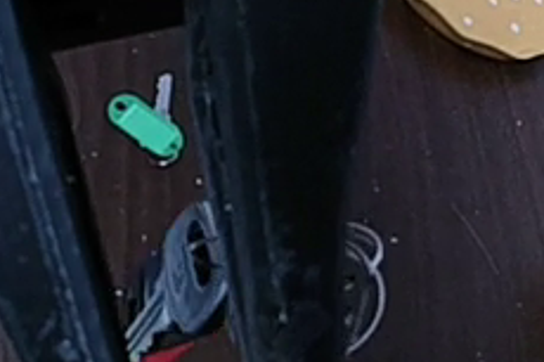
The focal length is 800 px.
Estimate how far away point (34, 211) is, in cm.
7.3
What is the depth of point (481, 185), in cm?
52.2
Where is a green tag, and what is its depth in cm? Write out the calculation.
Location: (152, 131)
Endpoints: (115, 100), (179, 152)
Size in the image = √((179 - 115)² + (152 - 100)²) = 82 px
Actual size ≈ 4.9 cm
Depth = focal length × actual size / size in the image = 800 × 4.9 / 82 = 47.8 cm
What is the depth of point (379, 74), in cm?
53.2
